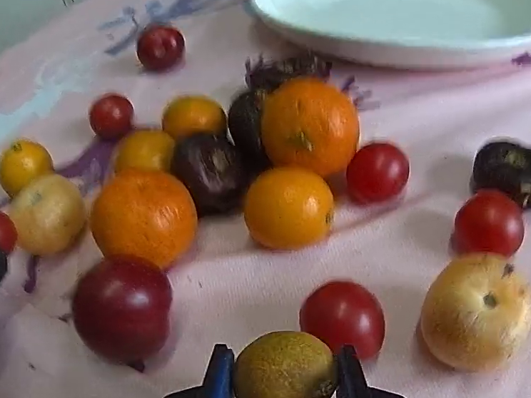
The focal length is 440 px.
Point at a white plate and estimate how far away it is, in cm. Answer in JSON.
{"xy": [420, 10], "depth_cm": 33.3}
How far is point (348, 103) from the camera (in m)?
0.185
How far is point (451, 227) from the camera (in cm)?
18.9
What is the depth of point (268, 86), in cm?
24.8
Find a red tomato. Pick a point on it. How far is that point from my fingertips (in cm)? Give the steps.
Where the fingertips would meet: pixel (289, 368), depth ≈ 12.9 cm
Red tomato: pixel (340, 313), depth ≈ 14.3 cm
Forward = object depth − fingertip depth = 14.3 − 12.9 = 1.4 cm
Right of the fingertips ≈ 1.7 cm
Down from the fingertips ≈ -1.5 cm
Distance = √(forward² + right² + down²) = √(1.4² + 1.7² + (-1.5)²) = 2.7 cm
